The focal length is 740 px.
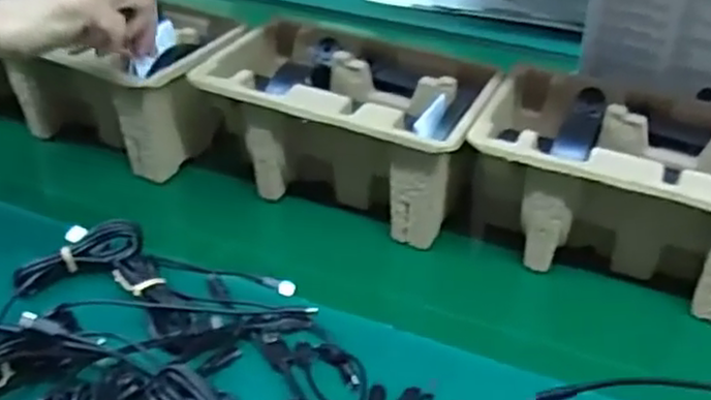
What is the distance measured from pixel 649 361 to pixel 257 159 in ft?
1.103

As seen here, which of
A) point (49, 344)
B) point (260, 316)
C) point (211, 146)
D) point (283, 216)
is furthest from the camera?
point (211, 146)

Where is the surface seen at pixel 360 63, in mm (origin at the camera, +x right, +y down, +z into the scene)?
(4, -116, 627)

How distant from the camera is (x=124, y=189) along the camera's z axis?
0.710 m

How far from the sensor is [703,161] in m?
0.552

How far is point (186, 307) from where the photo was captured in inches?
19.55

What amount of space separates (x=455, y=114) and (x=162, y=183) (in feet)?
0.884

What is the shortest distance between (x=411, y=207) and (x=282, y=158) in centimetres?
11.7

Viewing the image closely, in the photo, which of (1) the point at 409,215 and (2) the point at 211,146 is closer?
(1) the point at 409,215

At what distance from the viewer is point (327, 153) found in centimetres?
59.9

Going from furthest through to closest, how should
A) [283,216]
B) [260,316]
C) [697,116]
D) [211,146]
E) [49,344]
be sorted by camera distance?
[211,146] → [283,216] → [697,116] → [260,316] → [49,344]

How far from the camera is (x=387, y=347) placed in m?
0.490

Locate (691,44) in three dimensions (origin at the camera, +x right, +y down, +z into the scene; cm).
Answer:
(28.3, -13.0, 61.2)

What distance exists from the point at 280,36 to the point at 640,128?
12.95 inches

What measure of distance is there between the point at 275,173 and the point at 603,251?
0.271 m

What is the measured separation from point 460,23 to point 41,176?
55.8 cm

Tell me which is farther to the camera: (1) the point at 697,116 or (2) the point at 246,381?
(1) the point at 697,116

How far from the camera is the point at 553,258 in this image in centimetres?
57.2

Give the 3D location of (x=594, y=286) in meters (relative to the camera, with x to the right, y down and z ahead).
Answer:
(0.184, 0.067, 0.561)

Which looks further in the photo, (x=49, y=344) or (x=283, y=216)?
(x=283, y=216)

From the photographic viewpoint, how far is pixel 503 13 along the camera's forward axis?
97.7cm

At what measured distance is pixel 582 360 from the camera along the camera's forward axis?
527mm

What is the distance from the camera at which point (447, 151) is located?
0.517m
